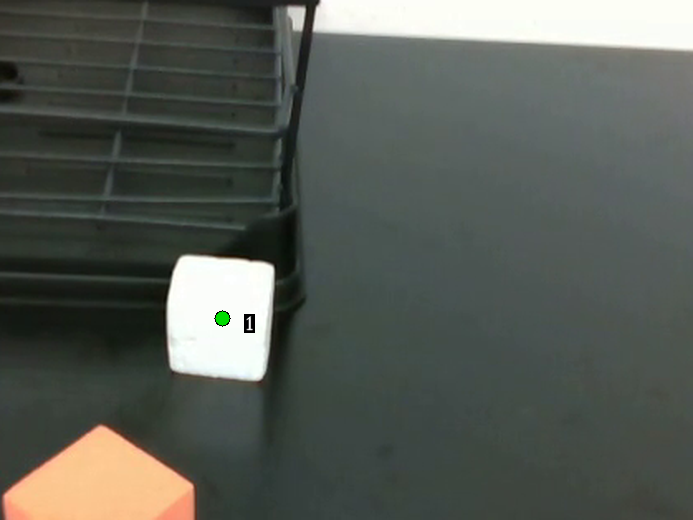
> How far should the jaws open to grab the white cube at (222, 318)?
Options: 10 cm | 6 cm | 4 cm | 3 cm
4 cm
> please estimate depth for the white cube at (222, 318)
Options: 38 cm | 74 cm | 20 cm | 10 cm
38 cm
